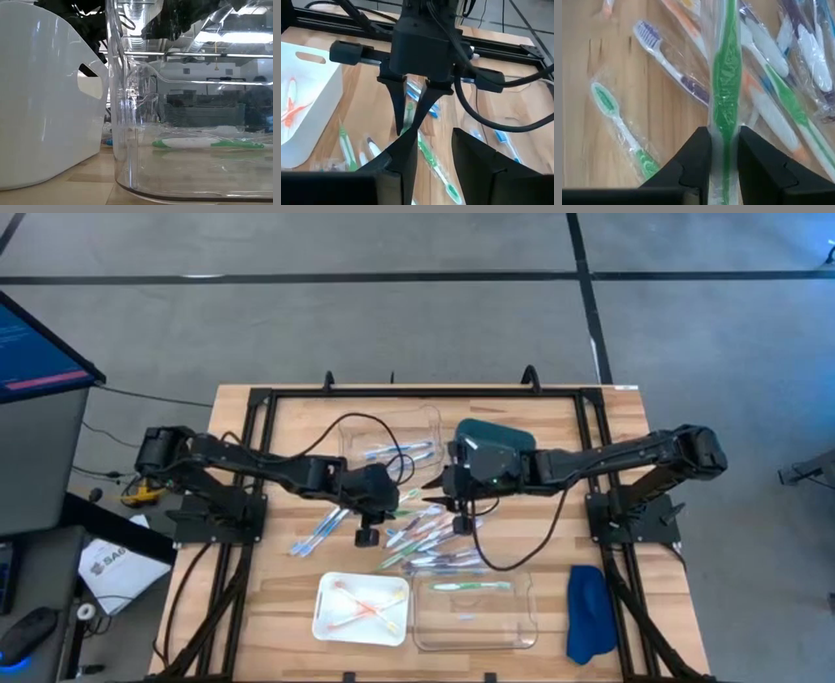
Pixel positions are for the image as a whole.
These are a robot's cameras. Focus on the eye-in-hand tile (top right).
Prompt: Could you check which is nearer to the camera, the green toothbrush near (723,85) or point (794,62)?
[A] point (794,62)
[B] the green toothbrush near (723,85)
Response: [B] the green toothbrush near (723,85)

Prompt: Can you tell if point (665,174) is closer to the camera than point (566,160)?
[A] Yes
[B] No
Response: [A] Yes

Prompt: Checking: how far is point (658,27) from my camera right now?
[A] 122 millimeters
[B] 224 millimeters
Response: [B] 224 millimeters

